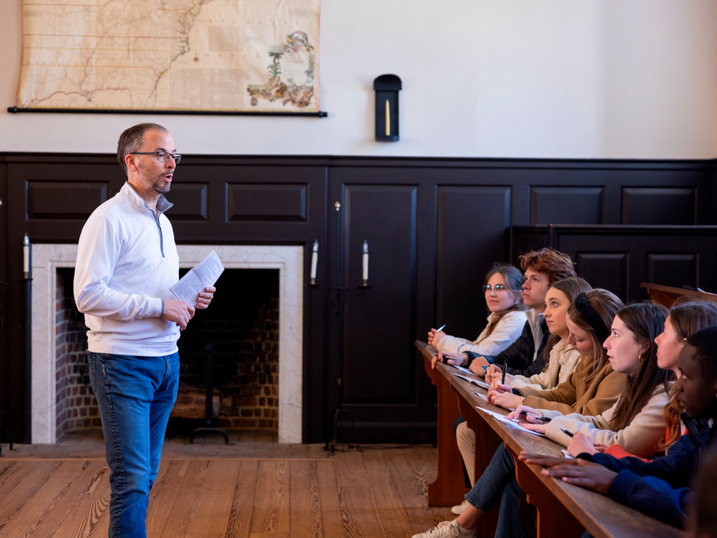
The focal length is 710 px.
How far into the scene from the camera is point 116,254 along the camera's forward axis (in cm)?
234

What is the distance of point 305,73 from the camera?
15.6 feet

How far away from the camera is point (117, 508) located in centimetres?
229

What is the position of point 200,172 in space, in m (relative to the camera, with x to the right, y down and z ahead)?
(-1.06, -0.64, 4.77)

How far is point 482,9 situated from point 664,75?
51.9 inches

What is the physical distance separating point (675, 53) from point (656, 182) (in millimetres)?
877

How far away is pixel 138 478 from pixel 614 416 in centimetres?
152

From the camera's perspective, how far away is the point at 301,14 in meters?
4.76

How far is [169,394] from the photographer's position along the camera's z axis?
2525 millimetres

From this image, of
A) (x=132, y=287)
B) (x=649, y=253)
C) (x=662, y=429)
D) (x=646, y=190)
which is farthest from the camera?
(x=646, y=190)

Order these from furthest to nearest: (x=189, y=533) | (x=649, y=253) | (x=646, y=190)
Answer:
(x=646, y=190) → (x=649, y=253) → (x=189, y=533)

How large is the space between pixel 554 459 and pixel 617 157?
3.65 m

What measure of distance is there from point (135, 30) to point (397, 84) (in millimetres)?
1767

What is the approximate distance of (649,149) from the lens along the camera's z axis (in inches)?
194

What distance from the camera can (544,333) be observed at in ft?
11.0

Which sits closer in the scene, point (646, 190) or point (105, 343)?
point (105, 343)

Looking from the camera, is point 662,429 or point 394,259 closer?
point 662,429

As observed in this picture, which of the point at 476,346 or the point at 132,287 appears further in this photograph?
the point at 476,346

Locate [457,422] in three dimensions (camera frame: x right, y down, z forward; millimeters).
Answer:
(477, 741, 3458)

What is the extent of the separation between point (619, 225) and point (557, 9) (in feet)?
5.11

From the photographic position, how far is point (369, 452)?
15.4ft

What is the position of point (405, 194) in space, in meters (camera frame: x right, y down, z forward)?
(0.32, -0.51, 4.89)

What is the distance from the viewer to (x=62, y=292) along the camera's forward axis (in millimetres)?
4956
